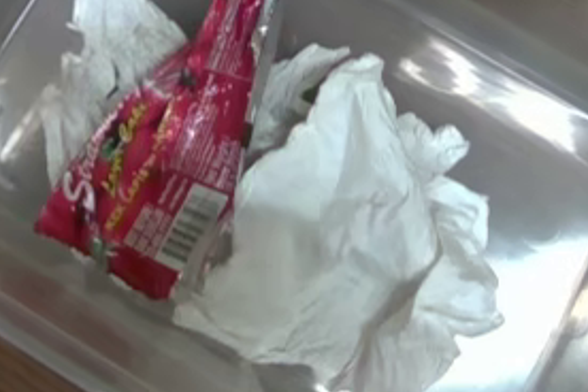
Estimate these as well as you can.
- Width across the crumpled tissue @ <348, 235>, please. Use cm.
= 10.2
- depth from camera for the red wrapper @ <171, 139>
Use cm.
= 26.7
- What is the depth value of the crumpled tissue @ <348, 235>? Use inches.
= 10.5
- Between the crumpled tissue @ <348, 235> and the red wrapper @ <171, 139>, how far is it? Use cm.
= 7.7
